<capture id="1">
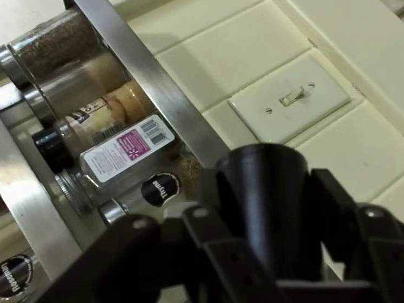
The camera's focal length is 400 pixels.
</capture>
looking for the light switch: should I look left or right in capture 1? right
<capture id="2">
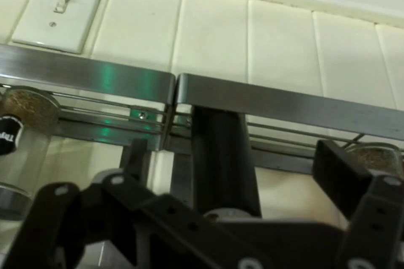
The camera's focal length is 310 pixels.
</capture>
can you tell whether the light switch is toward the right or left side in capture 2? left
